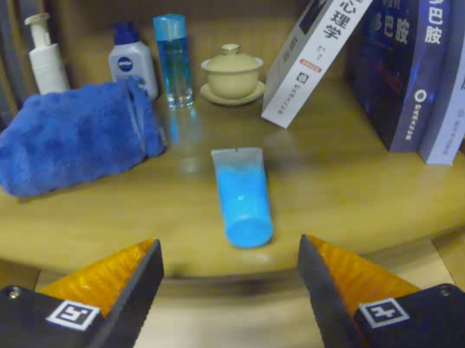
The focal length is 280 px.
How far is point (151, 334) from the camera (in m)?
0.205
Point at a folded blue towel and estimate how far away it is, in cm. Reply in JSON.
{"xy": [77, 136], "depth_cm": 22.2}
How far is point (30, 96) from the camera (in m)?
0.306
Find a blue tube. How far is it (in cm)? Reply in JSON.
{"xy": [243, 195], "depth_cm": 18.1}
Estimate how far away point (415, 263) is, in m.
0.257
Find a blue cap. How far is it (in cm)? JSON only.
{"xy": [126, 32], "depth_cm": 34.8}
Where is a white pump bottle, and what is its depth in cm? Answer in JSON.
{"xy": [47, 57], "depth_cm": 31.3}
